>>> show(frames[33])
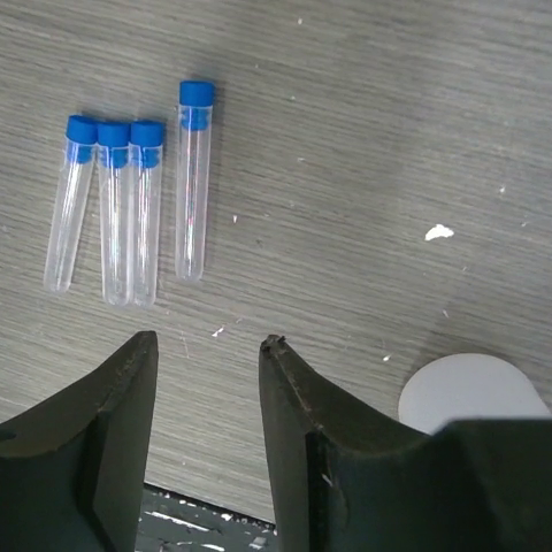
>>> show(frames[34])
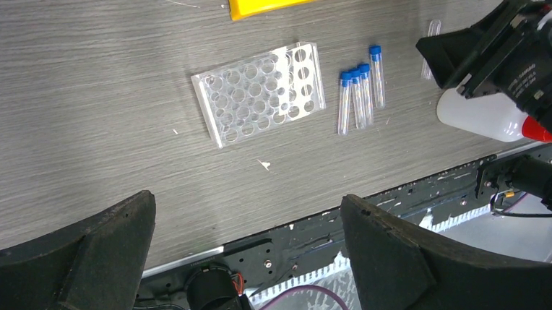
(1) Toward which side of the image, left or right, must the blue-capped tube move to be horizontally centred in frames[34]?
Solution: Left.
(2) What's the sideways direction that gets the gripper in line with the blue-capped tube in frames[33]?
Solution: Left.
